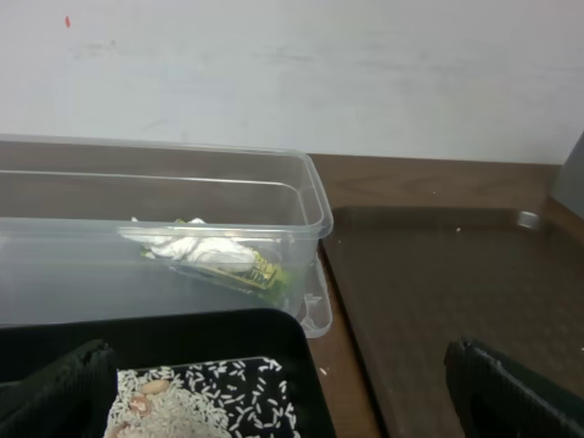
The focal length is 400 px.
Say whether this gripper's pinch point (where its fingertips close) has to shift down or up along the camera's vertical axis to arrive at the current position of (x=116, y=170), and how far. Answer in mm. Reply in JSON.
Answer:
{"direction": "up", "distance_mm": 77}

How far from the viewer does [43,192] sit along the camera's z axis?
349 mm

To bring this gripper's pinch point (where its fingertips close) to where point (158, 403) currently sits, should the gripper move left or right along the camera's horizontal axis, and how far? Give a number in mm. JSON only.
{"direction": "left", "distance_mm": 79}

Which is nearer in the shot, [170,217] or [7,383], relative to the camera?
[7,383]

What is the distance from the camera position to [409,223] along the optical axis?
0.457 m

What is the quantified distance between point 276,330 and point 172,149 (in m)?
0.182

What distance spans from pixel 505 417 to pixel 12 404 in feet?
0.277

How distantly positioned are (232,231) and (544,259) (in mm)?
357

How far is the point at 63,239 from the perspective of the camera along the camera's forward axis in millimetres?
238

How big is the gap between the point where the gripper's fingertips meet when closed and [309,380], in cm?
15.9

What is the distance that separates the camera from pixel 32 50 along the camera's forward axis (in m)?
0.488

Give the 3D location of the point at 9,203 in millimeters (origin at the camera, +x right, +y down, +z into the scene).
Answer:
(-259, -14, 350)

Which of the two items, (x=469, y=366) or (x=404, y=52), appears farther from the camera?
(x=404, y=52)

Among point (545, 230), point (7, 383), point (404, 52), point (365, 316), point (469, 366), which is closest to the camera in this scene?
point (469, 366)

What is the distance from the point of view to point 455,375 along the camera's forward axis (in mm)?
89

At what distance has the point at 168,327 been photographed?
25.5 cm

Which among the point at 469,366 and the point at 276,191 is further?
the point at 276,191

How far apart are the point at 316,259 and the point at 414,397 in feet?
0.482

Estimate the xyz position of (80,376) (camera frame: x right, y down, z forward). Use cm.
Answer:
(-4.5, 3.4, 8.3)

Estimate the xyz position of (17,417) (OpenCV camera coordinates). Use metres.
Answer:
(-0.046, 0.034, 0.065)

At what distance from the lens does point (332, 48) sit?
0.538 meters

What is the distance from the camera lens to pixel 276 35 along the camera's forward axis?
52.0cm

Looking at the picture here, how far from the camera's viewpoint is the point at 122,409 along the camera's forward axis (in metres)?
0.237

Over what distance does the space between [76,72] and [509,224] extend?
1.906ft

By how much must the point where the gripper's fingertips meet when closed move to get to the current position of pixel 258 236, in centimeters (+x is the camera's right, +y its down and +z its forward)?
(-1.8, -2.3, 15.8)

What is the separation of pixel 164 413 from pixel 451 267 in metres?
0.296

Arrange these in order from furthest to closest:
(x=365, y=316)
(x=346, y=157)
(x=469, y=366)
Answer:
(x=346, y=157) → (x=365, y=316) → (x=469, y=366)
